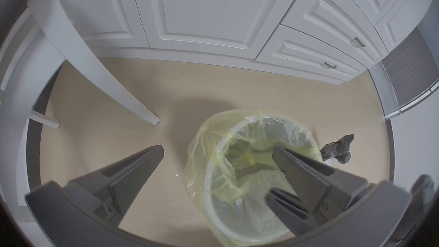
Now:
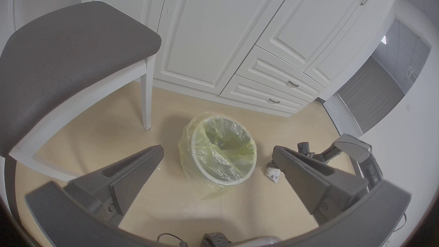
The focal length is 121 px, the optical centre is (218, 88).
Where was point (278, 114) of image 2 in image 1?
[329, 81]
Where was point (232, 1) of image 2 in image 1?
out of view
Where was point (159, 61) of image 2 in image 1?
[151, 22]
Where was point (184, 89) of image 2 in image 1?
[201, 56]
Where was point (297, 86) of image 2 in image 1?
[363, 46]
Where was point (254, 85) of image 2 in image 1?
[308, 43]
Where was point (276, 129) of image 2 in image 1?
[326, 102]
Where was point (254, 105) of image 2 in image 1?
[302, 71]
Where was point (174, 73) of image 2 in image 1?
[178, 35]
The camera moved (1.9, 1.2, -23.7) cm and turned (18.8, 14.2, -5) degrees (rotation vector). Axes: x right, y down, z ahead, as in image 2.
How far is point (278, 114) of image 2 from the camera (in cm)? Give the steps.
Same point in image 1: (329, 81)
Lens distortion: too large to triangulate
Estimated depth ≈ 98.9 cm
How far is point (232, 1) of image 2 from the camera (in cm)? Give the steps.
Same point in image 1: out of view, so can't triangulate
Estimated depth ≈ 37.5 cm
